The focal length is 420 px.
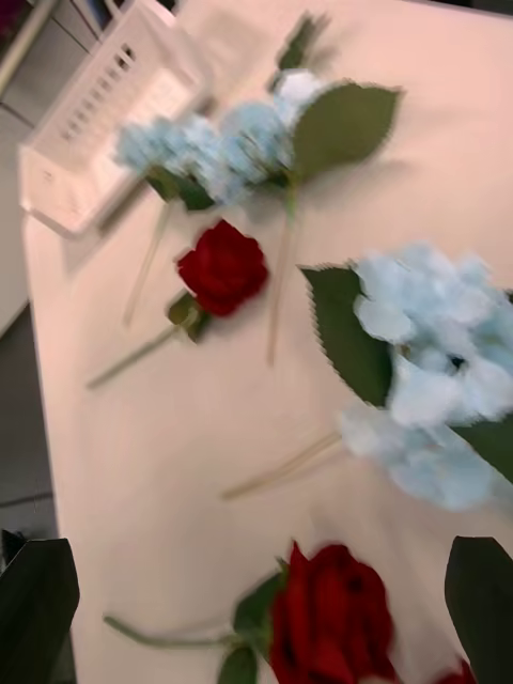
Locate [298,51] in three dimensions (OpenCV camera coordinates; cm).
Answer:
(6.2, -38.3, 54.6)

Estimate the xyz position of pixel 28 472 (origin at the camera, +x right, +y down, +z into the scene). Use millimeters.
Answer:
(-1087, 632, 2033)

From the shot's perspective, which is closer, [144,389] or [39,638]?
[39,638]

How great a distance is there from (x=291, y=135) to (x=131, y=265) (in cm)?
33.6

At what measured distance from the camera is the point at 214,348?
45.8 centimetres

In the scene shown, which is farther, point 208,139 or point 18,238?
point 18,238

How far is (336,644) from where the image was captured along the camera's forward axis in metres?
0.223

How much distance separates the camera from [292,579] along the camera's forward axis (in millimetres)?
256

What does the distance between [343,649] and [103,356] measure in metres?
0.476

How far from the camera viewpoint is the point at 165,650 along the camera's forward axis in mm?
363

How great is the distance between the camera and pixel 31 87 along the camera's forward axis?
1.968 m

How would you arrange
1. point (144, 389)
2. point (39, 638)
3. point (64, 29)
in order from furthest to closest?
point (64, 29), point (144, 389), point (39, 638)

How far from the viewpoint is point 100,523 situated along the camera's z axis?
0.474 meters

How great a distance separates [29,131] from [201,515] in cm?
235.0

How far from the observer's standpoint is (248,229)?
0.495 metres

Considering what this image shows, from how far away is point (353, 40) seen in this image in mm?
497

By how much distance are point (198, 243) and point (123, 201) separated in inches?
14.74

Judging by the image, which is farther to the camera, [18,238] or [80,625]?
[18,238]

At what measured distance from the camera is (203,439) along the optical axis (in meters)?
0.422

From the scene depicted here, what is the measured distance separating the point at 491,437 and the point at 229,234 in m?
0.309

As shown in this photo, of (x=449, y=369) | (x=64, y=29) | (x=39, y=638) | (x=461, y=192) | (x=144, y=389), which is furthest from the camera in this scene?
(x=64, y=29)

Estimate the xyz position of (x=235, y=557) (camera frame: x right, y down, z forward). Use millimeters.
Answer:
(-13, 181, 352)

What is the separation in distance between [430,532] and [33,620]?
255 millimetres
